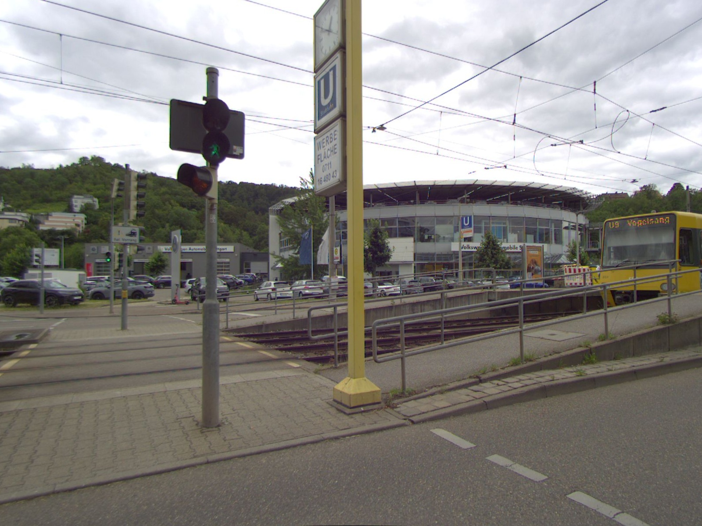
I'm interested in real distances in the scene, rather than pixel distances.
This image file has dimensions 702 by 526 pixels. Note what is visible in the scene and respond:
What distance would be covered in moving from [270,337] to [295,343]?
1.56m

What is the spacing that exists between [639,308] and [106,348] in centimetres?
1152

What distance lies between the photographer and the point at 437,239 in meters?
53.7

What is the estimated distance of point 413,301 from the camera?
1592cm

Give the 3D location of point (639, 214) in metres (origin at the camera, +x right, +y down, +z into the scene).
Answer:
(9.71, -1.57, 14.42)

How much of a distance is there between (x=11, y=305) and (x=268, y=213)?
5584cm

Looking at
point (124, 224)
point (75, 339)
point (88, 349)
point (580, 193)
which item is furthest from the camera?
point (580, 193)

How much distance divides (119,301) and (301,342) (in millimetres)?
21086

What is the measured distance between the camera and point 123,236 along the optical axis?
1275cm

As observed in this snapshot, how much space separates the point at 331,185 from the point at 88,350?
686 cm

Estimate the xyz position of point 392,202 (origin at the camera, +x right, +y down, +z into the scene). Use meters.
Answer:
(5.35, -7.47, 55.64)

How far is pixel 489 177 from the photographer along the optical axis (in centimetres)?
5188

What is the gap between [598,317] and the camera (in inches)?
346

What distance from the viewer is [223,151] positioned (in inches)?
162

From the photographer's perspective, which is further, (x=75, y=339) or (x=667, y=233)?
(x=667, y=233)

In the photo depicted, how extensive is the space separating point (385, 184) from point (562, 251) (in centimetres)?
2512

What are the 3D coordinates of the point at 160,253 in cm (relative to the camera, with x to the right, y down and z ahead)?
(-2861, -137, 6510)

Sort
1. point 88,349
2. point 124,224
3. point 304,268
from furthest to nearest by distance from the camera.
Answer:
point 304,268, point 124,224, point 88,349

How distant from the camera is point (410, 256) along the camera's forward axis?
170 feet

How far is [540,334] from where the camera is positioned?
7614mm

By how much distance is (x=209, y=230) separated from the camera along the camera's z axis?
424 centimetres

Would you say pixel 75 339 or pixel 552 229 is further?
pixel 552 229

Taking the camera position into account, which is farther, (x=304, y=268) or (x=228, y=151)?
(x=304, y=268)
